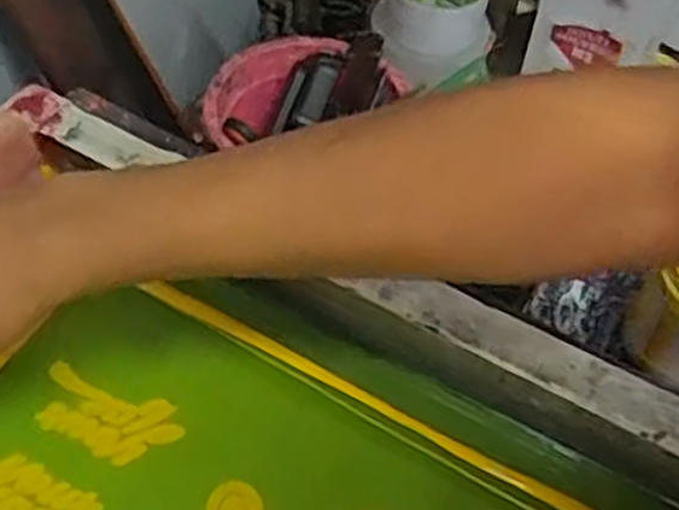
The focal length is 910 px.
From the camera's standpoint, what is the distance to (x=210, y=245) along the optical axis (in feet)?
1.121

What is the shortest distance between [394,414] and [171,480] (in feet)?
0.388

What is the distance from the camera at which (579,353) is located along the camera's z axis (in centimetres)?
45.5

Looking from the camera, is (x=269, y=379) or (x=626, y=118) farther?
(x=269, y=379)

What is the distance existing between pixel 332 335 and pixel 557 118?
22.5cm

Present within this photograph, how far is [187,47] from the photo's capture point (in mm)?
940

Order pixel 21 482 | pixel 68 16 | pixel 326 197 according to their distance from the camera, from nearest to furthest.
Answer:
pixel 326 197
pixel 21 482
pixel 68 16

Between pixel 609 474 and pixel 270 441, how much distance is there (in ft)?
0.569

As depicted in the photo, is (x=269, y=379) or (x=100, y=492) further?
(x=269, y=379)

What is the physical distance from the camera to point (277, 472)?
17.86 inches

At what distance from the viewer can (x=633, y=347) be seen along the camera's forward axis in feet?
2.211

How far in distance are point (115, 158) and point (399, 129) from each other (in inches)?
9.50

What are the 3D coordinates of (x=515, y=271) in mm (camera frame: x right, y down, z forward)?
(65, 6, 335)

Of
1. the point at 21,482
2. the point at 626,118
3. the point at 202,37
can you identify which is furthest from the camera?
the point at 202,37

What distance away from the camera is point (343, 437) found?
468 millimetres

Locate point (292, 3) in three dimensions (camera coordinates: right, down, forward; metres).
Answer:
(-0.038, -0.206, 0.736)

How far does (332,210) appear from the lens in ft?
1.092

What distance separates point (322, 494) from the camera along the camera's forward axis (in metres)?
0.447

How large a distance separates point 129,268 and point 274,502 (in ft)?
0.512

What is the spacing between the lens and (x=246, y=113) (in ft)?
2.263

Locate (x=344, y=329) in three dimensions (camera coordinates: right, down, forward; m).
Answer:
(0.003, 0.040, 0.496)

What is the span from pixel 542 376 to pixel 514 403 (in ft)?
0.080
